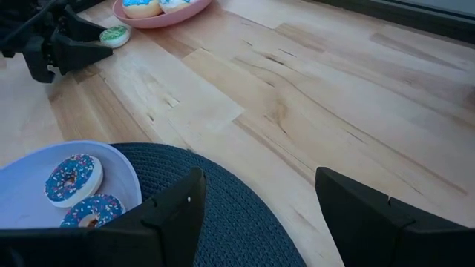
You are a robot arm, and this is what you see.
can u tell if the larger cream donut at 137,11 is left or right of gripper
left

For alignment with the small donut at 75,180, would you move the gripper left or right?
left

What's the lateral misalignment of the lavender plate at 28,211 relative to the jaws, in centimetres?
left: 19.9

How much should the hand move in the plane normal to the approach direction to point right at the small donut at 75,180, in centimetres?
left: 15.0 and down: 5.4

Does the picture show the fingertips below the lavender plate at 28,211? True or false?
false

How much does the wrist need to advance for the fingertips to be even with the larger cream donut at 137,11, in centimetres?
35.8

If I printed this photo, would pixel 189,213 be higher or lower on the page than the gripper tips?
lower

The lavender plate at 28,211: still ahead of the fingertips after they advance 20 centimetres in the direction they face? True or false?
false

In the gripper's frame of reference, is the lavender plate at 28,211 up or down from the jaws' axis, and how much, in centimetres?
down: 8.5

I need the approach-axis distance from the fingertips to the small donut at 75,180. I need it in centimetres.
8.3

